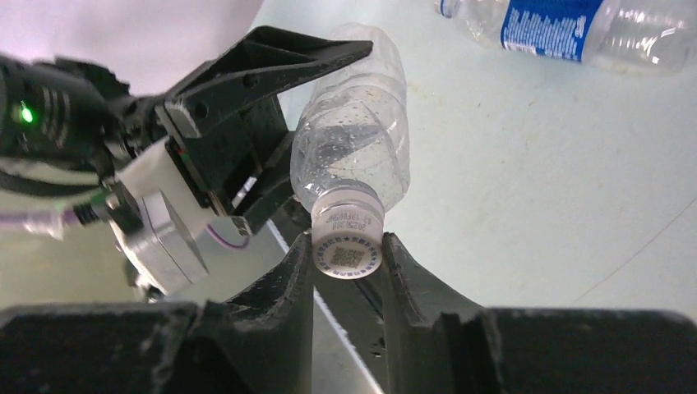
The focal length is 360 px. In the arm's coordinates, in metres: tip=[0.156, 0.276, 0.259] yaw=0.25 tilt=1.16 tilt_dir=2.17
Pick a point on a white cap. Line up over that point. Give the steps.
White cap: pixel (347, 208)
Going straight down, the gripper lands at: (512, 244)
Gap right in the picture ≈ 0.008 m, after correcting for the viewing angle (in raw pixels, the point is left of the landing spot)
Gap up in the picture ≈ 0.011 m
Picture right, in the arm's axes = (cos(yaw), sin(yaw)) = (cos(0.25), sin(0.25)) = (0.969, 0.247)
Picture up, in the arm's axes = (-sin(yaw), cos(yaw)) = (-0.247, 0.969)
Move = gap right × picture right + gap up × picture up = 0.008 × (0.969, 0.247) + 0.011 × (-0.247, 0.969) = (0.005, 0.013) m
Goal = tip + move = (0.156, 0.276) + (0.005, 0.013) = (0.161, 0.289) m
Length of the move = √(0.005² + 0.013²) = 0.014 m
Lined up already (within 0.02 m)? 0.014 < 0.02, so yes
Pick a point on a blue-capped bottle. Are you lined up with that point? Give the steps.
Blue-capped bottle: pixel (623, 36)
Going straight down, the gripper lands at: (512, 244)
Gap right in the picture ≈ 0.105 m
Gap up in the picture ≈ 0.156 m
Picture right, in the arm's axes = (cos(yaw), sin(yaw)) = (cos(0.25), sin(0.25)) = (0.969, 0.247)
Picture up, in the arm's axes = (-sin(yaw), cos(yaw)) = (-0.247, 0.969)
Move = gap right × picture right + gap up × picture up = 0.105 × (0.969, 0.247) + 0.156 × (-0.247, 0.969) = (0.063, 0.177) m
Goal = tip + move = (0.156, 0.276) + (0.063, 0.177) = (0.219, 0.453) m
Length of the move = √(0.063² + 0.177²) = 0.188 m
Lined up (within 0.02 m)? 0.188 ≥ 0.02, so no
